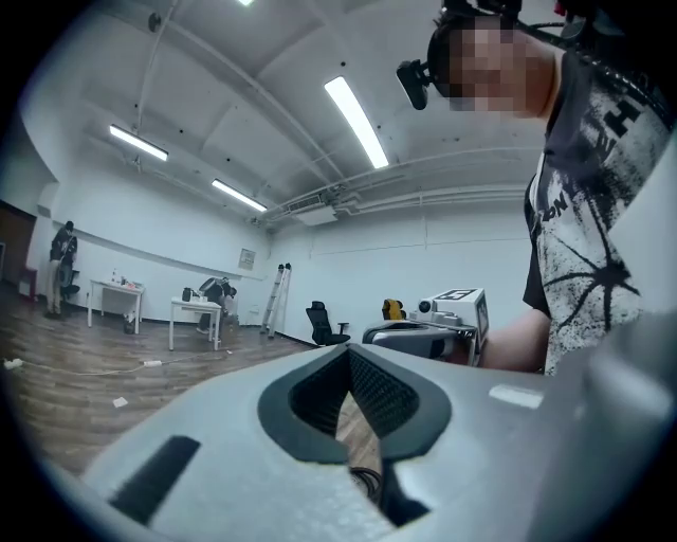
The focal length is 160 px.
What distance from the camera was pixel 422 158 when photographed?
69.80 inches

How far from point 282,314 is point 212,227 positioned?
9.951 feet

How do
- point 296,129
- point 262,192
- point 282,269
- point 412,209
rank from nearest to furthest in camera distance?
point 296,129 → point 412,209 → point 262,192 → point 282,269

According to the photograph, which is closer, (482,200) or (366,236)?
(482,200)

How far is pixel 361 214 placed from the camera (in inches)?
135.21

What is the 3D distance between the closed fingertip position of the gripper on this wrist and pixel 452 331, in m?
0.114

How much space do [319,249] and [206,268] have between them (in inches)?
119.51

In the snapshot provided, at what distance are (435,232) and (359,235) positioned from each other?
1.514m

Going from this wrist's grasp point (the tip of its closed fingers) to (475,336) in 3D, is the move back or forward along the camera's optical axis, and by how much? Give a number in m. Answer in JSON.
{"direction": "forward", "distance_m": 0.035}

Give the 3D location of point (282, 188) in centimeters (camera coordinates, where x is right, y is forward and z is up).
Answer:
(-141.3, 332.7, 185.5)

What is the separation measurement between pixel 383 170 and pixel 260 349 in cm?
405.5

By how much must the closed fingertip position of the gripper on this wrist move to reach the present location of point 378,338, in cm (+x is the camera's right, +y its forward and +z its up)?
(2.1, 1.7, -0.5)

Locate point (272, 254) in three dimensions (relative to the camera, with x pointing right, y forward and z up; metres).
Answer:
(-2.294, 4.832, 0.467)

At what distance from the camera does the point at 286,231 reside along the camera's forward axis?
4690mm

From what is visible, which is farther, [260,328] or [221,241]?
[260,328]

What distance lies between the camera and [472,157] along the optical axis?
1.840 m

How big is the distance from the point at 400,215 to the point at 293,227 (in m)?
3.053

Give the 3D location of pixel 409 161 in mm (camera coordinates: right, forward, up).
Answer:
(919, 1897, 1512)

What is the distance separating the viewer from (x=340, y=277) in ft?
11.175

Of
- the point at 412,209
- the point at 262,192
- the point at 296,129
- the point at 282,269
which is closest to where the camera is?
the point at 296,129

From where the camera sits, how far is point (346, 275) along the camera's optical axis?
3331mm

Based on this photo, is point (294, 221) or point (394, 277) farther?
point (294, 221)

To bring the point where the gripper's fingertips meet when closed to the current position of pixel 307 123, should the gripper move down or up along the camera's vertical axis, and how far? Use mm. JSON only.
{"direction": "up", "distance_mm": 2226}

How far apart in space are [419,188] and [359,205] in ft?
3.717

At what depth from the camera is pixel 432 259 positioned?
2530 millimetres

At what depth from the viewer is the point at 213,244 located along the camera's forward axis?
348.0cm

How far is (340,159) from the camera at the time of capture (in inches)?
98.19
